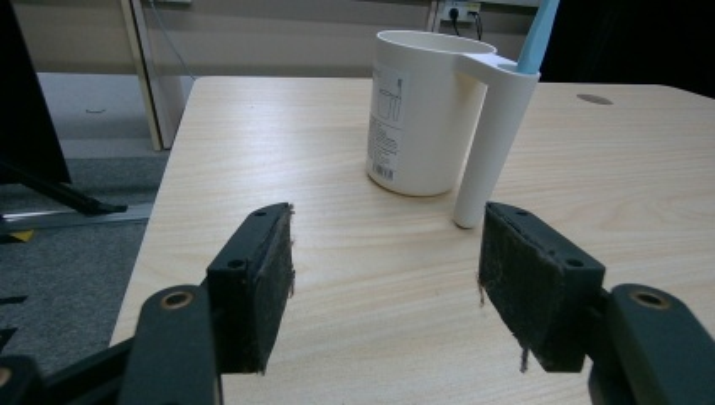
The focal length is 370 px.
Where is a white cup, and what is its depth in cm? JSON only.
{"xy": [437, 71], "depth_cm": 20.7}
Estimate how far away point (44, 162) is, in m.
1.062
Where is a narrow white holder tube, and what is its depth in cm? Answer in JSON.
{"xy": [510, 85], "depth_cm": 17.8}
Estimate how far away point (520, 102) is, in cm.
18.2
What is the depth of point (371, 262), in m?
0.201
